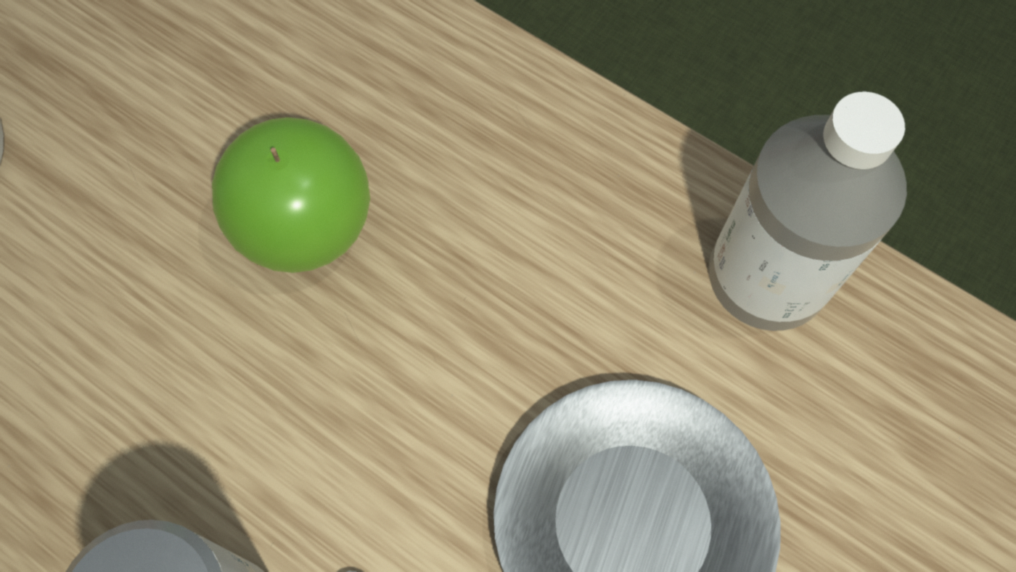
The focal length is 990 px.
**Question:** Estimate the camera's range to the bottle located at (x=810, y=213).
**Answer:** ~44.0 centimeters

**Question:** Do you know how wide the bottle located at (x=810, y=213) is?
**Answer:** ~6.8 centimeters

